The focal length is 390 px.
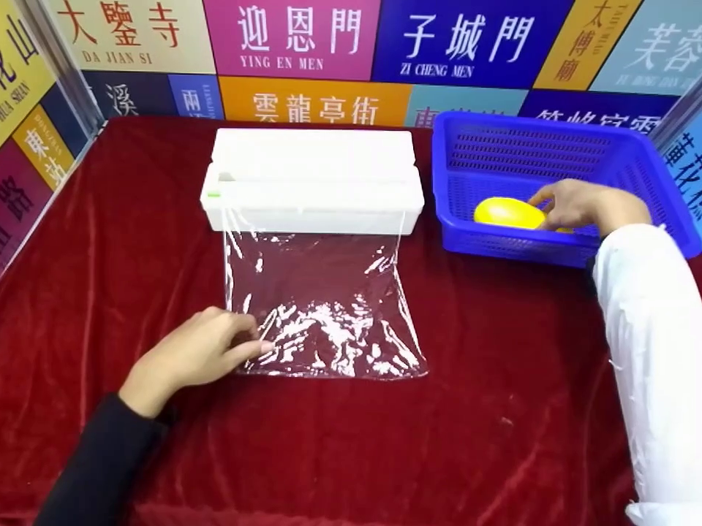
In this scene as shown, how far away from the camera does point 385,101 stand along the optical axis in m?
0.793

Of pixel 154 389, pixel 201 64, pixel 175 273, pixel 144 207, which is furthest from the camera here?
pixel 201 64

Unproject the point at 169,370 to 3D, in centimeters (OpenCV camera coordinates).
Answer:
(-18.6, 11.1, 37.6)

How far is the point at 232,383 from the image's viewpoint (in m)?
0.484

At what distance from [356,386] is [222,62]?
64.5 cm

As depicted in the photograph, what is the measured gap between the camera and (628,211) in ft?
1.563

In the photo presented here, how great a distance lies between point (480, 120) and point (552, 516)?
588 mm

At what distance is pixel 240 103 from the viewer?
0.790 meters

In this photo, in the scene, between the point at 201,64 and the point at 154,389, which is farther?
the point at 201,64

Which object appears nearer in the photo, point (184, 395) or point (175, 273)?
point (184, 395)

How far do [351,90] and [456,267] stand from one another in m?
0.413

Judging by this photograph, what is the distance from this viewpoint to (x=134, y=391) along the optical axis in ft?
1.201

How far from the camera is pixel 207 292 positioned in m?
0.562

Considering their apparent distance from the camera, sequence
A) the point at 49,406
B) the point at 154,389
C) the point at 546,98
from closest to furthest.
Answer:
the point at 154,389 → the point at 49,406 → the point at 546,98

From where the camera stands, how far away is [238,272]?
21.50 inches

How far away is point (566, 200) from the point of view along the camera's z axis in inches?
21.39

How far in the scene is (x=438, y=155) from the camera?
24.57 inches

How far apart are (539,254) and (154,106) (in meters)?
0.793

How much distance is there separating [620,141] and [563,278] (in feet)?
0.851

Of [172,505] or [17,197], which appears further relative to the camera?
[17,197]

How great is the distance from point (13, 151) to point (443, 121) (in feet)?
2.422

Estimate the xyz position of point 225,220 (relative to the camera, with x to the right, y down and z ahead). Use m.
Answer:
(-0.187, -0.063, 0.559)

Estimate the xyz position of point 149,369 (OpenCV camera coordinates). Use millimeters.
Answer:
(-208, 109, 375)
